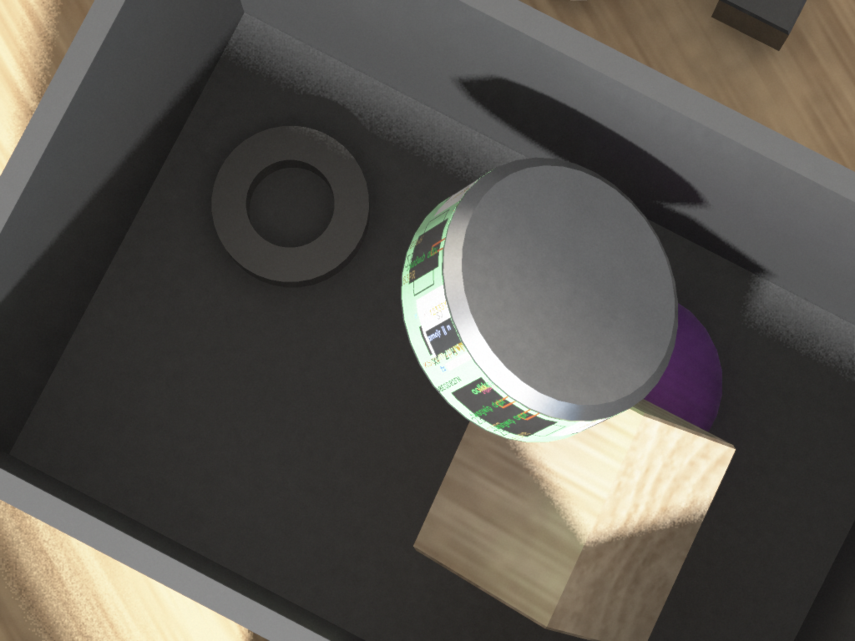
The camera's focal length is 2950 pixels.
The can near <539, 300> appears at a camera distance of 89.9 cm.
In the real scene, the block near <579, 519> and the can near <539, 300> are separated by 8.0 cm, point to point.
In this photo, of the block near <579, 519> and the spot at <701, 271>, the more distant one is the spot at <701, 271>.
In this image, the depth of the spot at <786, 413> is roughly 107.6 cm.
